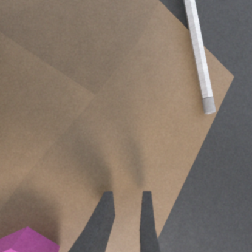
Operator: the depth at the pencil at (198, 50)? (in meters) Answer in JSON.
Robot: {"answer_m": 0.128}
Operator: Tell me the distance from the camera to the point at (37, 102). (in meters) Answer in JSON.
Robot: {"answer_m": 0.106}
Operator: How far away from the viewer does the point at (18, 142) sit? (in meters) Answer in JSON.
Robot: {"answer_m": 0.101}
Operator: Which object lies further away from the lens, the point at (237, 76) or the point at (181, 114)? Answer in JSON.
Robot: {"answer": "point at (237, 76)"}
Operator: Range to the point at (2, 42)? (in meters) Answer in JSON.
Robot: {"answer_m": 0.107}
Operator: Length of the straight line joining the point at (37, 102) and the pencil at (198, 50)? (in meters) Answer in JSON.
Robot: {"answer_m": 0.131}
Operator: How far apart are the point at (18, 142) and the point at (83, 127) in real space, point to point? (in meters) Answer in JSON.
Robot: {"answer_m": 0.036}
